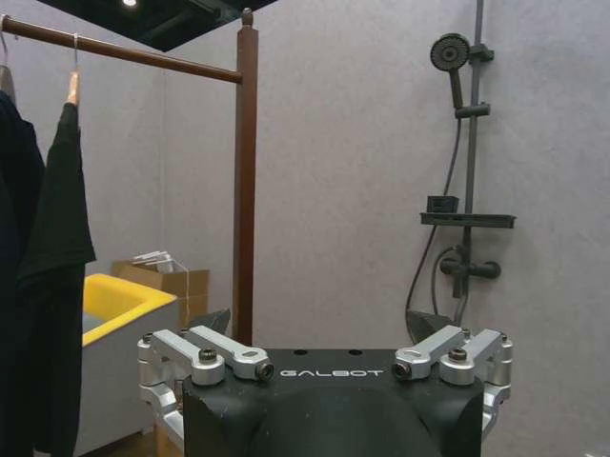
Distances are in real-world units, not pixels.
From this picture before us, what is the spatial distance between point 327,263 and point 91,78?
71.23 inches

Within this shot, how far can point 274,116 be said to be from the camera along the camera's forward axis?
190.8 cm

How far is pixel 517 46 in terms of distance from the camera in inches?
47.81

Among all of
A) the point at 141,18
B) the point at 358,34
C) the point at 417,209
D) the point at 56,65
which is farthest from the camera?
the point at 141,18

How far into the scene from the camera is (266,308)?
1.941m

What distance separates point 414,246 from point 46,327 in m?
1.208

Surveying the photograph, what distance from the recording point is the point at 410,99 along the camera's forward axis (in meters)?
1.446

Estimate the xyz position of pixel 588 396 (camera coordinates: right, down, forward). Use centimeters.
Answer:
(84.9, 49.3, 109.8)

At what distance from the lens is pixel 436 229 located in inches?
54.15

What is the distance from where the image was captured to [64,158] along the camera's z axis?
508 millimetres

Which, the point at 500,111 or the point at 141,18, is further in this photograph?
the point at 141,18

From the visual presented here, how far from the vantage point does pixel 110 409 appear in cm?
135.4

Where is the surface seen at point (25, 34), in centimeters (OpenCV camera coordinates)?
(-45.8, -32.5, 61.5)

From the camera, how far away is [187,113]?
239.3 centimetres

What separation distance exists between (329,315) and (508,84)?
3.720ft

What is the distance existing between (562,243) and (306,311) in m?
1.062

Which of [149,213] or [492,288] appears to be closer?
[492,288]

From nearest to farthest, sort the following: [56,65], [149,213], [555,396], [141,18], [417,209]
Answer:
[555,396] → [417,209] → [56,65] → [149,213] → [141,18]

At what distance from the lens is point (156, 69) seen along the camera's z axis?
250.1cm

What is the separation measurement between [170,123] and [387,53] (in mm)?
1605

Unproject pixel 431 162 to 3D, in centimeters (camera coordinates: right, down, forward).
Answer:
(48.5, -25.5, 139.4)

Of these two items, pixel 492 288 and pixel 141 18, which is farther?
pixel 141 18

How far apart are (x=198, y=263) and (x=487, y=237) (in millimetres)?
1658
